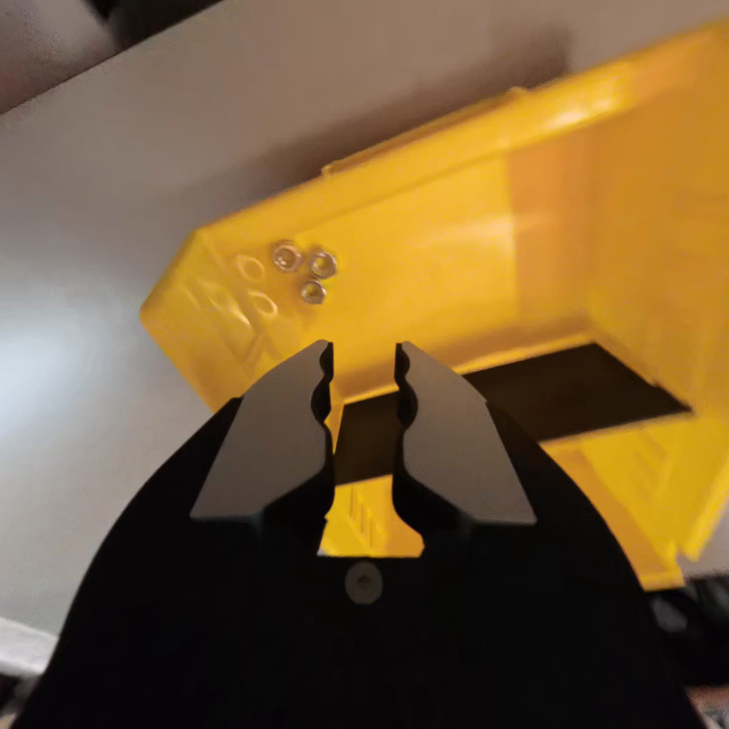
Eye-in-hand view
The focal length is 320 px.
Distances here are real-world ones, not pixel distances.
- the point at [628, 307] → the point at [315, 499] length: 202 mm
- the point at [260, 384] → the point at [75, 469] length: 330 mm
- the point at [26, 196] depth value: 173 mm
